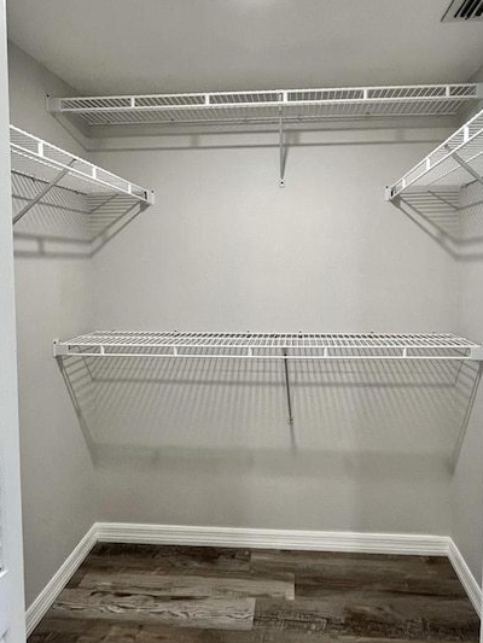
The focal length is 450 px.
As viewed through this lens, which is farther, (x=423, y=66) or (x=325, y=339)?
(x=325, y=339)

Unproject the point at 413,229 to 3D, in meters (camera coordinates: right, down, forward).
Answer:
(0.90, -0.48, 2.24)

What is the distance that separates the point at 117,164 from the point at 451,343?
1.95 meters

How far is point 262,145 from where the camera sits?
7.49ft

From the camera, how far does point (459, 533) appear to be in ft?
7.41

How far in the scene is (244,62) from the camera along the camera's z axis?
185 cm

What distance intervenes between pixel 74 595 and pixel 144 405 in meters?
0.89

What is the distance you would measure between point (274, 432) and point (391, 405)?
0.64 meters

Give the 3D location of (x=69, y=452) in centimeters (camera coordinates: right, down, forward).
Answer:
(-85, 64, 233)

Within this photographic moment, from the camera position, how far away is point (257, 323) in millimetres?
2418

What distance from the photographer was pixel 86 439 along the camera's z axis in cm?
253

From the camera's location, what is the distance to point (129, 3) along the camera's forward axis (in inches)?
56.5

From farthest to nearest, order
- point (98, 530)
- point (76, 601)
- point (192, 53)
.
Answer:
point (98, 530), point (76, 601), point (192, 53)

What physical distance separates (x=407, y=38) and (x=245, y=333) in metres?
1.54

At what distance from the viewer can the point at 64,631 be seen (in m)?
2.02

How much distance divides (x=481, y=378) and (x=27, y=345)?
1.98 m

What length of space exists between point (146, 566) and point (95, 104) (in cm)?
234

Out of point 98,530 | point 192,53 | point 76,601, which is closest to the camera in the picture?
point 192,53

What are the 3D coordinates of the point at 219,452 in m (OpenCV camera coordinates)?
(-0.11, 0.71, 2.53)

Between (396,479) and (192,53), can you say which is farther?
(396,479)

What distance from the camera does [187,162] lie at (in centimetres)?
235

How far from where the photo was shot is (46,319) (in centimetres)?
208
